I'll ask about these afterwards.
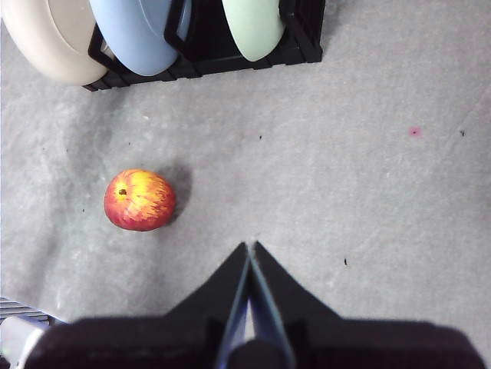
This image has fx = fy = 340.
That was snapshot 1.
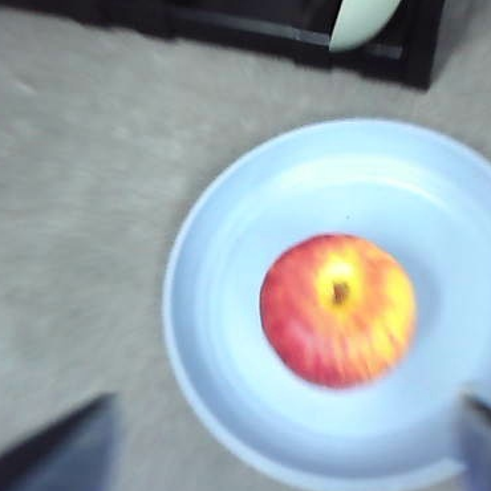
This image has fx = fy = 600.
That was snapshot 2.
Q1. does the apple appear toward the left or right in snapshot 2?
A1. right

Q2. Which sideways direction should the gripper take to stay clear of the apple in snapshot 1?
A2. right

